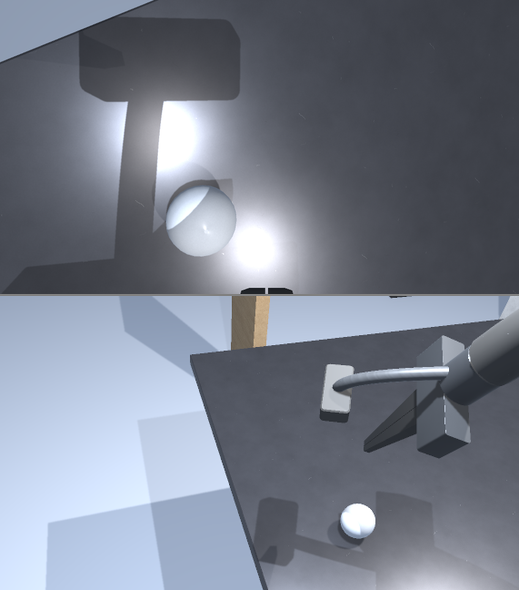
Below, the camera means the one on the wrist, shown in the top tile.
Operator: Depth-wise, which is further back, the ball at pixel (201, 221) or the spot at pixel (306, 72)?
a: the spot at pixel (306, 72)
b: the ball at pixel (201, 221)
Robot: a
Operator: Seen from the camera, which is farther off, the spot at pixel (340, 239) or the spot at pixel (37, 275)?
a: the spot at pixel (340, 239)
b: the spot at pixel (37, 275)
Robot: a
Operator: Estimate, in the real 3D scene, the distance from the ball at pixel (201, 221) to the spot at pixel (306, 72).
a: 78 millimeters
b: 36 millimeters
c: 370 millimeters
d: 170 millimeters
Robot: d
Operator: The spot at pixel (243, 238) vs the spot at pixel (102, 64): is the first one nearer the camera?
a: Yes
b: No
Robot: b
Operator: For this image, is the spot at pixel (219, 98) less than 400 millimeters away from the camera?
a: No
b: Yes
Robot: b
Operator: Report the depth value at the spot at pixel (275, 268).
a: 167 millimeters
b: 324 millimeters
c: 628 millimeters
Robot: b
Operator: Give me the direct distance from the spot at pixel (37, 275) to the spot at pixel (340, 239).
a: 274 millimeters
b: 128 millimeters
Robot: a
